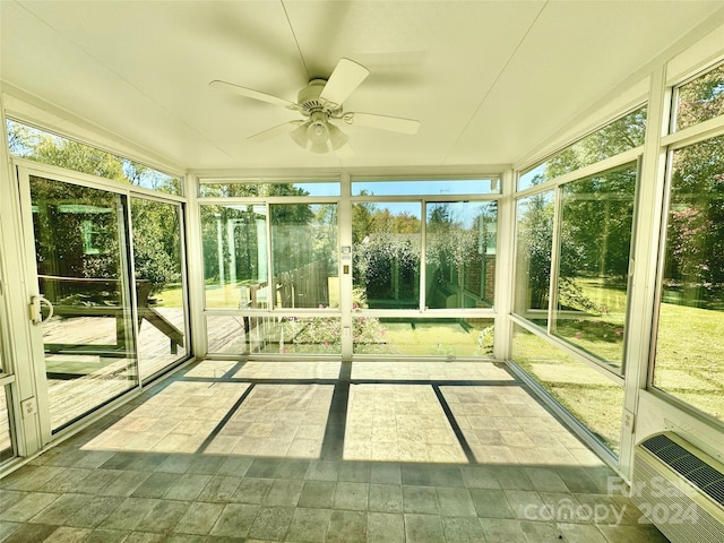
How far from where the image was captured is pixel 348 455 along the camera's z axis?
2.08 m

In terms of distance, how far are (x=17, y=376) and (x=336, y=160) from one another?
317 cm

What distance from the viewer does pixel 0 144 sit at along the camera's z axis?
1.86 meters

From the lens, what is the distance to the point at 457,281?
379 centimetres

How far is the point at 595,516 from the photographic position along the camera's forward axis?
1.61 m

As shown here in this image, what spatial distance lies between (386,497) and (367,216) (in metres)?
2.88

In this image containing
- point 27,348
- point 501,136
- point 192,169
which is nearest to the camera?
point 27,348

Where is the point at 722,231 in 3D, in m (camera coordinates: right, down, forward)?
(1.80, -0.20, 1.43)

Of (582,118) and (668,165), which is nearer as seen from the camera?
(668,165)

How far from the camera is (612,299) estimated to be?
2.07m

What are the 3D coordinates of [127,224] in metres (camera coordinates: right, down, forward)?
(-2.34, -0.47, 2.85)

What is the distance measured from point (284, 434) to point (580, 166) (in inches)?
130

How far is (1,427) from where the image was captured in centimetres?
199

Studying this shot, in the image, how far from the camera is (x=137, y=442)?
221cm

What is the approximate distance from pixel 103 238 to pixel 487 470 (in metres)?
3.71

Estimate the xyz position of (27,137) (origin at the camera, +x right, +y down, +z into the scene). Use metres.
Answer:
(-2.38, -0.95, 2.04)

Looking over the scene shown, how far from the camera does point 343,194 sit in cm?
369

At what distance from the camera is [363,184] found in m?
3.70

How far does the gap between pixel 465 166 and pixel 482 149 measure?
0.53 metres

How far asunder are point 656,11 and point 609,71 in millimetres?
468

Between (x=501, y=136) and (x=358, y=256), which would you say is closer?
(x=501, y=136)

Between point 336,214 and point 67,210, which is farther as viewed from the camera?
point 336,214

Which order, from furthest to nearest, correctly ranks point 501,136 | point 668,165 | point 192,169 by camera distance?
point 192,169, point 501,136, point 668,165
